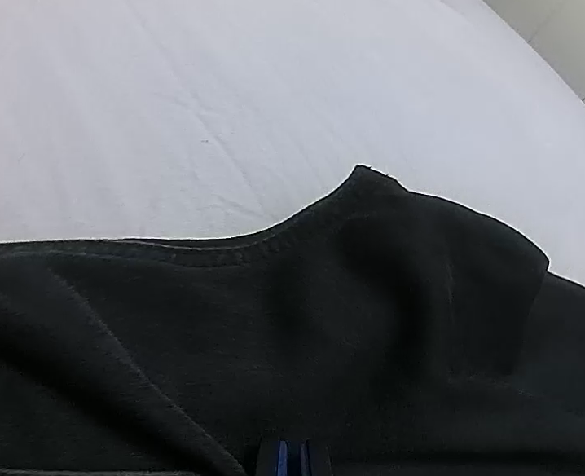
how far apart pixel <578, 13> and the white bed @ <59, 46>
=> 2612 millimeters
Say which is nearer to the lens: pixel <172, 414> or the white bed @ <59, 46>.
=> pixel <172, 414>
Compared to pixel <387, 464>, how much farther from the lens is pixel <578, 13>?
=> 1881 millimeters
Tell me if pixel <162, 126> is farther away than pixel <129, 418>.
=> yep
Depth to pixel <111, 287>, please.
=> 130 millimeters
